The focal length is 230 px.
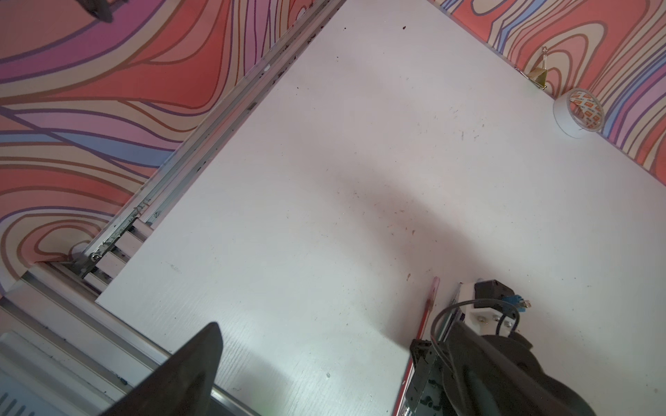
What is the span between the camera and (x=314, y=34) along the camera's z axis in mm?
423

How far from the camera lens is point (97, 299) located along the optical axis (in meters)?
0.271

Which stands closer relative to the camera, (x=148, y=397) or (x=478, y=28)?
(x=148, y=397)

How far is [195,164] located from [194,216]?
7.6 cm

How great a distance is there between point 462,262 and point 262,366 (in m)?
0.320

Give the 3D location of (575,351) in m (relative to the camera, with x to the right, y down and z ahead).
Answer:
(0.387, 0.221, 0.372)

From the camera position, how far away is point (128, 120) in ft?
0.874

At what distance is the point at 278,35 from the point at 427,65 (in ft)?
0.923

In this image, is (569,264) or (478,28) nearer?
(569,264)

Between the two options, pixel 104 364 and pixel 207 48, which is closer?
pixel 104 364

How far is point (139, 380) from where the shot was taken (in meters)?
0.262

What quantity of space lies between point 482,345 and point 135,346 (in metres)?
0.355

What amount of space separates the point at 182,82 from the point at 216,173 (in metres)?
0.115

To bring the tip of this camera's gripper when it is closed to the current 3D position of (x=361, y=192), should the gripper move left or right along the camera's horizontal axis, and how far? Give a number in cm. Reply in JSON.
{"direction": "right", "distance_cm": 4.3}

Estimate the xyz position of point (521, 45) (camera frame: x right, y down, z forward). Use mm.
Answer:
(383, -306, 477)

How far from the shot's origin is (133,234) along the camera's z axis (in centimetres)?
30.9

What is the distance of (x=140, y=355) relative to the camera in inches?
10.52

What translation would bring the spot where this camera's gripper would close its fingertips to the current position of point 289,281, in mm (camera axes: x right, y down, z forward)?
(-60, 47, 220)

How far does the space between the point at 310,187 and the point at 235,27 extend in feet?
0.780

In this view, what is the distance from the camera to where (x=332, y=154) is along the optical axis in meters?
0.363

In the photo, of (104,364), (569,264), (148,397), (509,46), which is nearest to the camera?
(148,397)

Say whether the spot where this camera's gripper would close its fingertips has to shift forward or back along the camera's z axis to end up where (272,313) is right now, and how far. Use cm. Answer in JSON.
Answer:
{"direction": "forward", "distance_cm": 20.8}

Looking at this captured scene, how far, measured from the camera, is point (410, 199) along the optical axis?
1.223 ft

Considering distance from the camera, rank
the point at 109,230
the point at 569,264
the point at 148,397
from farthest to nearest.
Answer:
the point at 569,264
the point at 109,230
the point at 148,397

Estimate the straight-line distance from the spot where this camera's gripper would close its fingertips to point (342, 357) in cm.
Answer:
25.4

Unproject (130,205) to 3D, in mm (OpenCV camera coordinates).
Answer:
(-280, 1, 320)

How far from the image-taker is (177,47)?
0.894 ft
